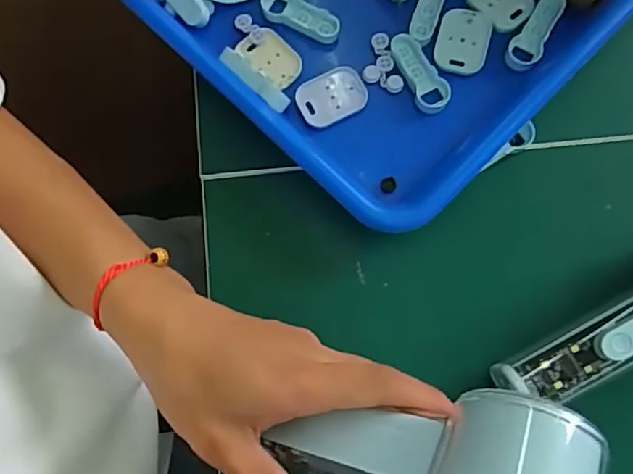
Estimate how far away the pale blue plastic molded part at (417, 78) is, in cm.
33.2
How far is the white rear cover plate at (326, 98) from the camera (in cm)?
33.7
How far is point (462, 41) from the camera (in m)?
0.332
